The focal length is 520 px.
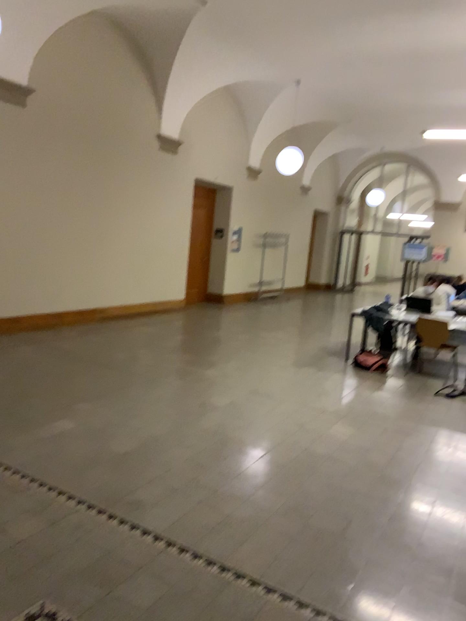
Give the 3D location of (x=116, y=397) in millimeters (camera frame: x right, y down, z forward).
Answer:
(-1022, 833, 4559)

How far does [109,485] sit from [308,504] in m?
1.21

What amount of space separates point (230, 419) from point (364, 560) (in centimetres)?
186

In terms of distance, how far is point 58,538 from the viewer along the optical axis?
2.55 m

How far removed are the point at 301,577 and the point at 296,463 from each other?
4.01ft

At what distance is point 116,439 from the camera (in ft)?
12.3

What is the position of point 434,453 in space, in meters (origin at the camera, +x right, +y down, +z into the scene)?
(1.59, 1.18, 4.06)

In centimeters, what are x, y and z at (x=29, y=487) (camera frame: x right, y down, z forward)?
(-118, 107, 300)

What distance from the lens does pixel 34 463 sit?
10.8 feet

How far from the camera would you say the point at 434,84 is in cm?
387

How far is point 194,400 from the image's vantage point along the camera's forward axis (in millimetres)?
4664

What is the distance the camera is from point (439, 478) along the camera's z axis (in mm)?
3654

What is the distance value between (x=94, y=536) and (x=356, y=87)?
3971 millimetres

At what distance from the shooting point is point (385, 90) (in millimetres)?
4305

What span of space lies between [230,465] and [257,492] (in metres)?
0.36

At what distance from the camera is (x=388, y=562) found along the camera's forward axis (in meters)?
2.62

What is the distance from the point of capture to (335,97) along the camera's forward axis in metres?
4.93

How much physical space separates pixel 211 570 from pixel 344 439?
6.57 ft
